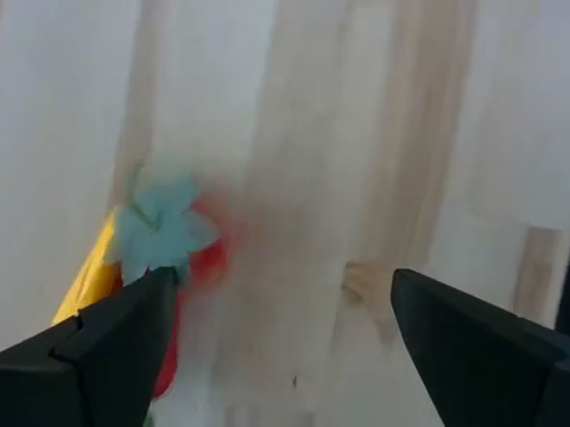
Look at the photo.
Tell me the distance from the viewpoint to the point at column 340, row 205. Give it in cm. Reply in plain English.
Relative to the camera, the point at column 340, row 205 sits at a depth of 14.9 centimeters.

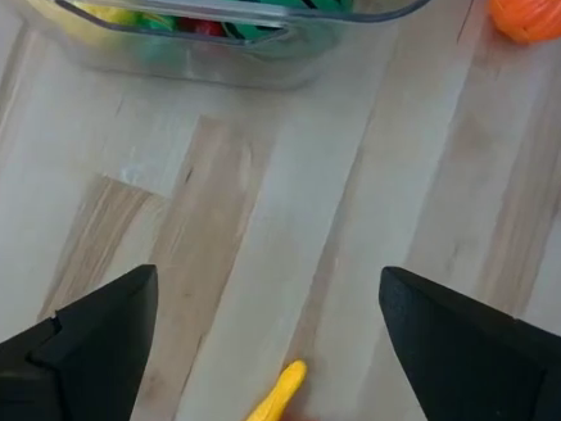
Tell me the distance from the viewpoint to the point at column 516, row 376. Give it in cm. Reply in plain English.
Relative to the camera, the point at column 516, row 376 sits at a depth of 6.7 centimeters.

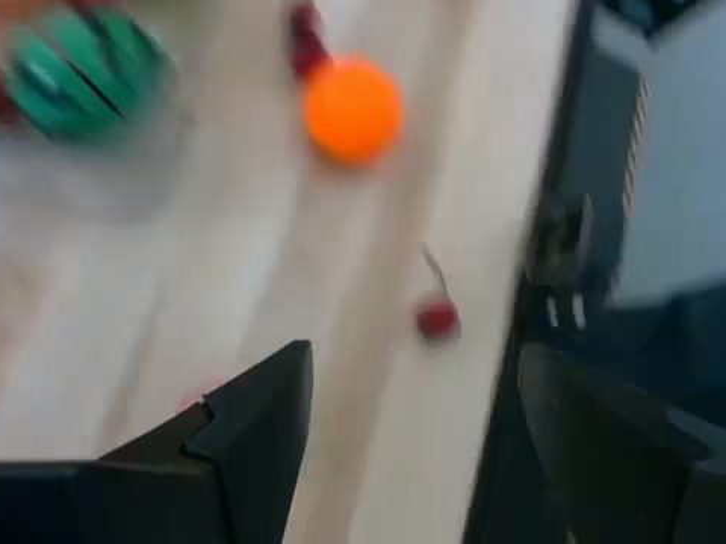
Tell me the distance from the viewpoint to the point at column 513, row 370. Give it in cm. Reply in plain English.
Relative to the camera, the point at column 513, row 370 sits at a depth of 28.2 centimeters.

